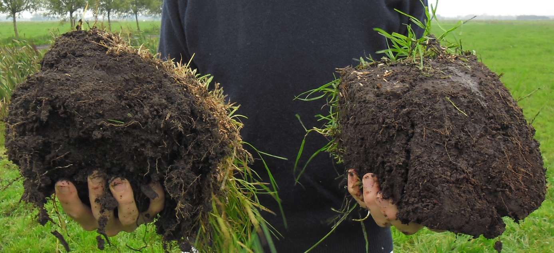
**Planning a pinch grasp on the clump of soil at (442, 143): how wide is it?
(A) 3 inches
(B) 7 inches**
(B) 7 inches

**camera to the clump of soil at (442, 143) distance pls
(A) 4 inches
(B) 2 inches
(C) 13 inches
(D) 7 inches**
(C) 13 inches

